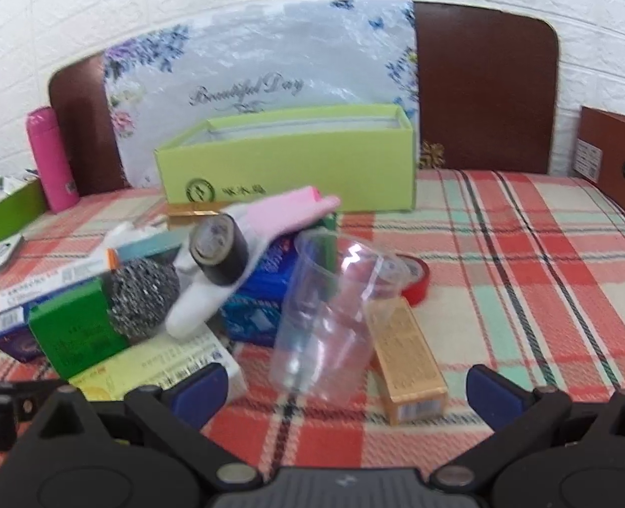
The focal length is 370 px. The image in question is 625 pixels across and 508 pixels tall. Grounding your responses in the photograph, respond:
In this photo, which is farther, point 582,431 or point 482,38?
point 482,38

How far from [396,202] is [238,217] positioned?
0.635 ft

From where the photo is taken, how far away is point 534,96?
42.6 cm

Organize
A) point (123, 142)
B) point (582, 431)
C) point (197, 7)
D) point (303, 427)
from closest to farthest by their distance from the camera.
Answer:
point (582, 431)
point (303, 427)
point (197, 7)
point (123, 142)

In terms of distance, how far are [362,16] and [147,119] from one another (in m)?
0.359

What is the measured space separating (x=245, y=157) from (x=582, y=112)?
19.09 inches

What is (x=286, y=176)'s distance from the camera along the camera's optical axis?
0.379 m

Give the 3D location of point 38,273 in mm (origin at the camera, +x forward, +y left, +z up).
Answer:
(367, 339, -17)

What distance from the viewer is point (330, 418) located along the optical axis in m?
0.186

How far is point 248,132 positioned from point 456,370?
43.1 cm

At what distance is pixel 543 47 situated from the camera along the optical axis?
388 millimetres

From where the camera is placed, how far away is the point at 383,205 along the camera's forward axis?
0.383 m

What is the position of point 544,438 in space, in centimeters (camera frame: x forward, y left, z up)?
(6.2, -5.0, -4.0)

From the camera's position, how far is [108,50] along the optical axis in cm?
48.6

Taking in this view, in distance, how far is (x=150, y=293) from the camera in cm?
22.0

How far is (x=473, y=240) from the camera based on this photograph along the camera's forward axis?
330 millimetres

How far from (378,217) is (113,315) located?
10.54 inches

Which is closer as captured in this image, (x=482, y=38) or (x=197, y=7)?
(x=482, y=38)

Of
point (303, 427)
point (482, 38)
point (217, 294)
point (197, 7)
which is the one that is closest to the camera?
point (303, 427)

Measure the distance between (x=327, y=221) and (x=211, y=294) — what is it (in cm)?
9.1

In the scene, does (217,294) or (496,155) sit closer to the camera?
(217,294)

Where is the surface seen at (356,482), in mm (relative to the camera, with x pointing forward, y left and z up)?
(53, -7, -38)

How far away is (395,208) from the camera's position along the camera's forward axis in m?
0.384
